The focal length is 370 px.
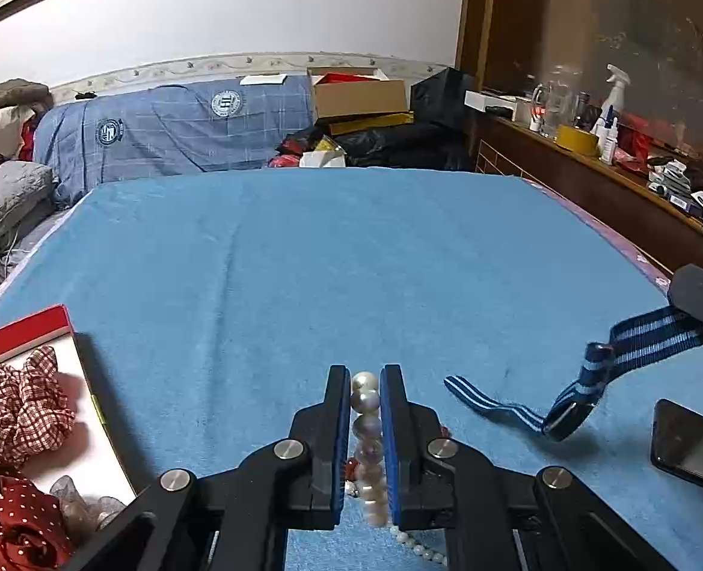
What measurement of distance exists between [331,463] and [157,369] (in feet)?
0.711

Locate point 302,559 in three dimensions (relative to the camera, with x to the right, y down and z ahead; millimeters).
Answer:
(-26, 138, 148)

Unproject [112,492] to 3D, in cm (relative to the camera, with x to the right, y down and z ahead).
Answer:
(-13.9, 12.0, 15.6)

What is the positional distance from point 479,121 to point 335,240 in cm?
111.2

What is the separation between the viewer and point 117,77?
4.550ft

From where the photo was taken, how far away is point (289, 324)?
298 mm

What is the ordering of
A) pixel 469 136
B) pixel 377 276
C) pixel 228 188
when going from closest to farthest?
pixel 377 276
pixel 228 188
pixel 469 136

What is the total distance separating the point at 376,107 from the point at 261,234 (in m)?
1.025

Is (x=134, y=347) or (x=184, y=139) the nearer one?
(x=134, y=347)

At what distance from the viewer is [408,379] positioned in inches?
10.12

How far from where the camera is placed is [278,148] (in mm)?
1374

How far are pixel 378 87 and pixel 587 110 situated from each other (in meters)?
0.746

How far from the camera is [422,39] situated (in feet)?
5.065

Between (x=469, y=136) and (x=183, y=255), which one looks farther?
(x=469, y=136)

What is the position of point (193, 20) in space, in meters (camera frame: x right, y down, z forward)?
(-0.781, -1.276, 1.331)

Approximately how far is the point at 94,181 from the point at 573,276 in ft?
5.819

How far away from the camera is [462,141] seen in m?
1.375

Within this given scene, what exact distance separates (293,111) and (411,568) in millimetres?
1577

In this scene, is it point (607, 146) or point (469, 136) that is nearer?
point (607, 146)

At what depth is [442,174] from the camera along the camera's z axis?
67.4cm

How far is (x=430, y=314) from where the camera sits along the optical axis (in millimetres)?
321

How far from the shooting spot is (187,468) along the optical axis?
18.3cm

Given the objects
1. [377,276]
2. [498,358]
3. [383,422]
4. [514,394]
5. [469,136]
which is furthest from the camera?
[469,136]
